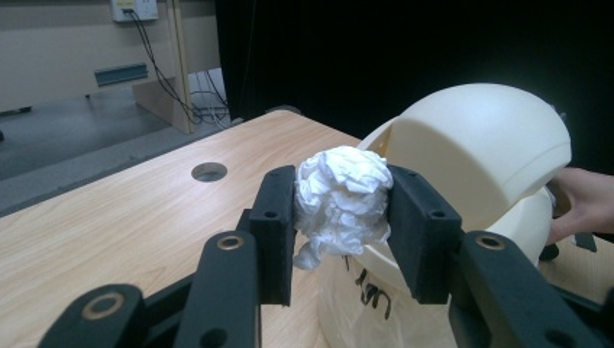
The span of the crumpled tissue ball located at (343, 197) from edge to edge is 27 millimetres.
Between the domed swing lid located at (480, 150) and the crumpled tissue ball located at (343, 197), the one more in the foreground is the crumpled tissue ball.
